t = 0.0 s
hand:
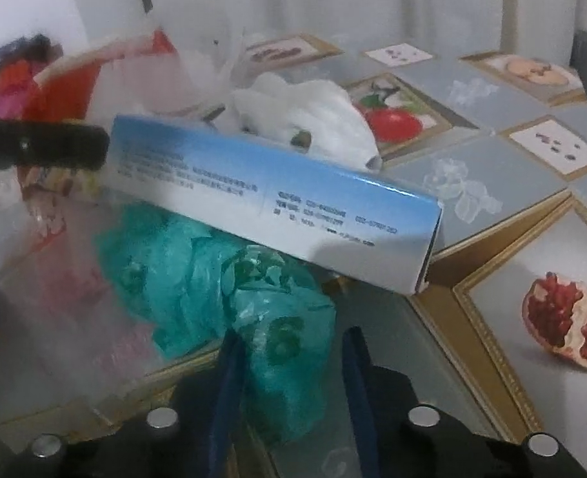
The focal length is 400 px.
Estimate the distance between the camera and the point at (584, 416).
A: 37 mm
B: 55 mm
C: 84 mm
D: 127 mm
D
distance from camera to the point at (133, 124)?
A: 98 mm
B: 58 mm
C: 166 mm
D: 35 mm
C
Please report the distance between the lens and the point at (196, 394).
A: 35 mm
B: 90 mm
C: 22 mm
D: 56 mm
B
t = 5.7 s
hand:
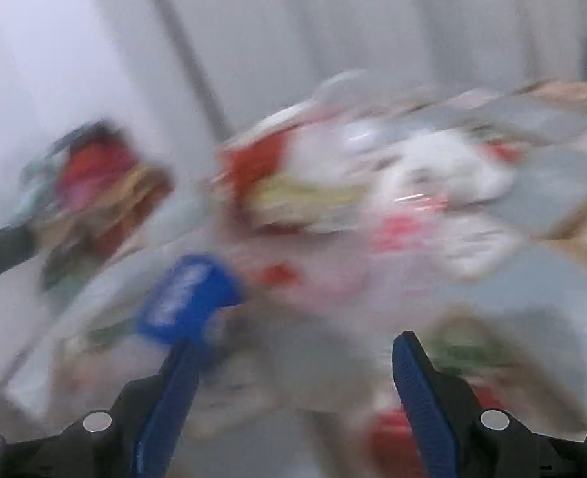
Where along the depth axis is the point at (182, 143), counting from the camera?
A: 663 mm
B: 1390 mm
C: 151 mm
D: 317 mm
B
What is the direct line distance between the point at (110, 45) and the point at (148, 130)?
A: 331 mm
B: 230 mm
A
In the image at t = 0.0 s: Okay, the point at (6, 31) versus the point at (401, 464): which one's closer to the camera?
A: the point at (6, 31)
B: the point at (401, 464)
B
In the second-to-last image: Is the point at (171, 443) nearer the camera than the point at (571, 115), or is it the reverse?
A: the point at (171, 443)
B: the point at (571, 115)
A
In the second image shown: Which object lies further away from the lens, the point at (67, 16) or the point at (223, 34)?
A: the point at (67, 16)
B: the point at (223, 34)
B
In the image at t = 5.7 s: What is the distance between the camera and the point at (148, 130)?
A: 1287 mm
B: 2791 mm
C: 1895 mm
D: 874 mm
A
